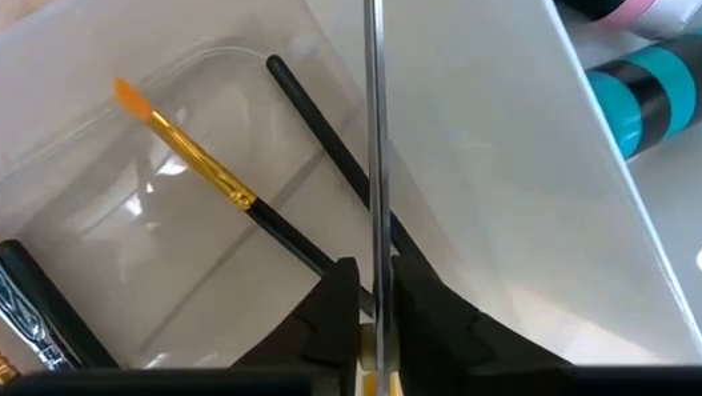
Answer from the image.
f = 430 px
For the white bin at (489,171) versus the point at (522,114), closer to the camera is the point at (522,114).
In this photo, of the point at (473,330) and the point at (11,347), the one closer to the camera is the point at (473,330).
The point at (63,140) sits 11.1 centimeters from the camera.
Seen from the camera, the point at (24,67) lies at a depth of 10.8 centimeters.
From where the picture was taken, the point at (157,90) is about 11.9 centimeters away.
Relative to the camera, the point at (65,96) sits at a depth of 11.1 centimeters.
